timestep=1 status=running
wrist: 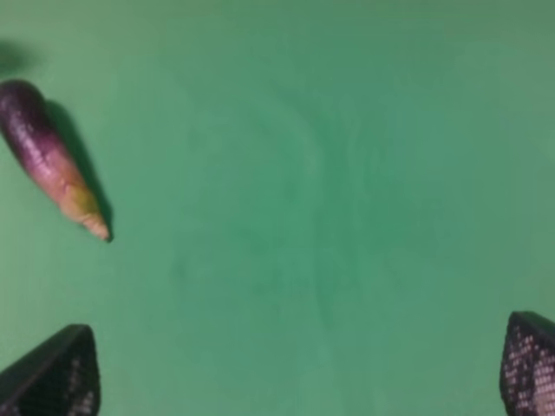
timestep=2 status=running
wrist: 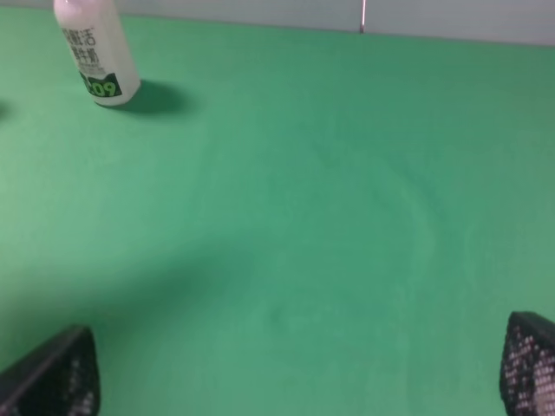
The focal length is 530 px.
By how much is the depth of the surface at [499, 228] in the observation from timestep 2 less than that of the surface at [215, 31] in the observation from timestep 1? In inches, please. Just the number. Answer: 2.9
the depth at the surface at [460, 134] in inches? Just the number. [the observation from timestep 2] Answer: 20.9
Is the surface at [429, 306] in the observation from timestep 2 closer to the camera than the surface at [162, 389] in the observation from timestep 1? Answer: No
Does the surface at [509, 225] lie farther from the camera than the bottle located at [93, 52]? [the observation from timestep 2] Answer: No
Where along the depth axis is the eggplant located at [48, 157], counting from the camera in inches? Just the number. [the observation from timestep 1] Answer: 15.8
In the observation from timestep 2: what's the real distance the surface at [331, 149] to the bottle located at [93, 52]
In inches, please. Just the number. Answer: 10.1
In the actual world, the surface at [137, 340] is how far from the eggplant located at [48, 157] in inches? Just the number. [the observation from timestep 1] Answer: 6.1
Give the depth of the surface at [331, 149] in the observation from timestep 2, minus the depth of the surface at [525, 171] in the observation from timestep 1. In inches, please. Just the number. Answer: 4.0
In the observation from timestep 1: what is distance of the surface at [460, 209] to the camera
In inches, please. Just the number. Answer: 16.1
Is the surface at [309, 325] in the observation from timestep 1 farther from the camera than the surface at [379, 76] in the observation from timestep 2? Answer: No
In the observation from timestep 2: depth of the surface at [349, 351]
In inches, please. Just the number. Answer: 15.1
